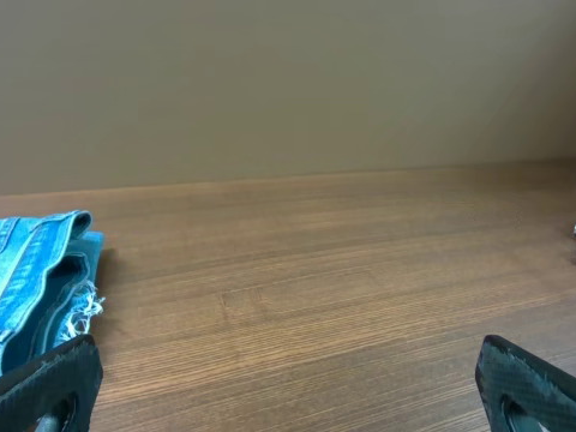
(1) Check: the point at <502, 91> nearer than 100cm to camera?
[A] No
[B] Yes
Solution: B
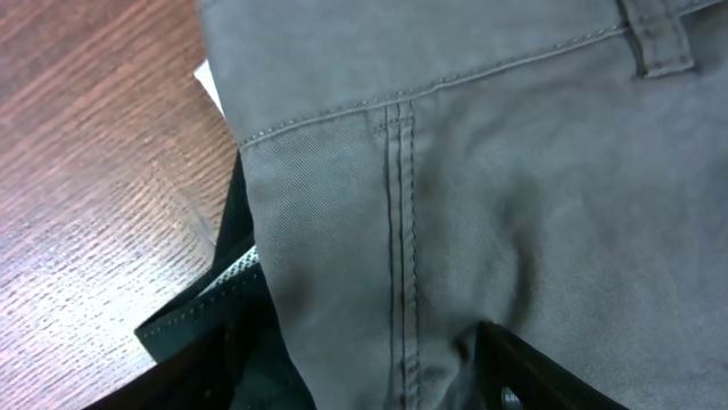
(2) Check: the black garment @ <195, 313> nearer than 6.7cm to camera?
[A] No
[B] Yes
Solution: A
